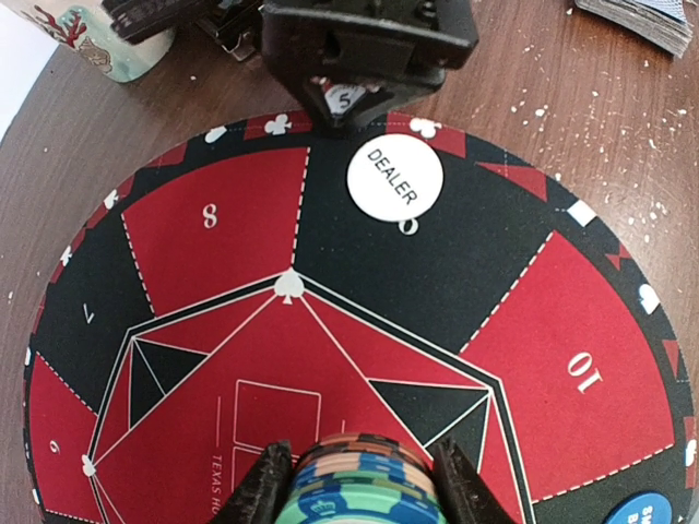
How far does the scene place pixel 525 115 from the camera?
177 millimetres

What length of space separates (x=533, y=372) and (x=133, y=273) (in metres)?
0.230

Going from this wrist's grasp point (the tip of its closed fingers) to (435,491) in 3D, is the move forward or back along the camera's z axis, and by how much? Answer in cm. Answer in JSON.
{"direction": "back", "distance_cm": 2.0}

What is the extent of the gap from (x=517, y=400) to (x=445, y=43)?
14.9 cm

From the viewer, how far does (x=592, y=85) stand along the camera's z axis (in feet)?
0.568

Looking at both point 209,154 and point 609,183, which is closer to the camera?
point 609,183

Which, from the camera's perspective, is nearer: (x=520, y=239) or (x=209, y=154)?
(x=520, y=239)

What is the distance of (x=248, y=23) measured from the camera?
188 millimetres

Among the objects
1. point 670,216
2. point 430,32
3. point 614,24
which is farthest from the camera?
point 614,24

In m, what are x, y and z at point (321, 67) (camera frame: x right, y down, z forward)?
(-0.013, -0.067, 0.106)

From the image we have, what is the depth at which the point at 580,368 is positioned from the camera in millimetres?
151

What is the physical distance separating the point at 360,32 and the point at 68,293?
0.837ft

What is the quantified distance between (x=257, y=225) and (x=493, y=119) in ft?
0.459

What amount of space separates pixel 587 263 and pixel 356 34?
146 mm

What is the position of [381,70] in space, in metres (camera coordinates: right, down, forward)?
(0.007, -0.065, 0.107)

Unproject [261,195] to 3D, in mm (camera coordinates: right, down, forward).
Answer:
(-53, -42, 191)

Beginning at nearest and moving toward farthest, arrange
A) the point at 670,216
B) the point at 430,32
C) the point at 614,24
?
the point at 430,32, the point at 670,216, the point at 614,24

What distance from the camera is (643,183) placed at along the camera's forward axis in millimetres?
160

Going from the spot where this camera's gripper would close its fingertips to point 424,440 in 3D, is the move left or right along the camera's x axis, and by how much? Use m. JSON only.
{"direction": "right", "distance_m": 0.029}

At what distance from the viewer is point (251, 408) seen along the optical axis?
0.173 metres

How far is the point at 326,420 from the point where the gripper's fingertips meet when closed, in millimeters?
78

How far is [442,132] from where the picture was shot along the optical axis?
18.0 cm

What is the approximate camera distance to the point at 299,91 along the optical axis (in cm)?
12.9

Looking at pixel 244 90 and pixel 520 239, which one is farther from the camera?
pixel 244 90

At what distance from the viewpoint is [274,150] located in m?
0.194

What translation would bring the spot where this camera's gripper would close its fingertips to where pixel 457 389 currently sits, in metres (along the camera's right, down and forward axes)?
(0.044, 0.001, 0.066)

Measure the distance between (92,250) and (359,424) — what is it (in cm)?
20.9
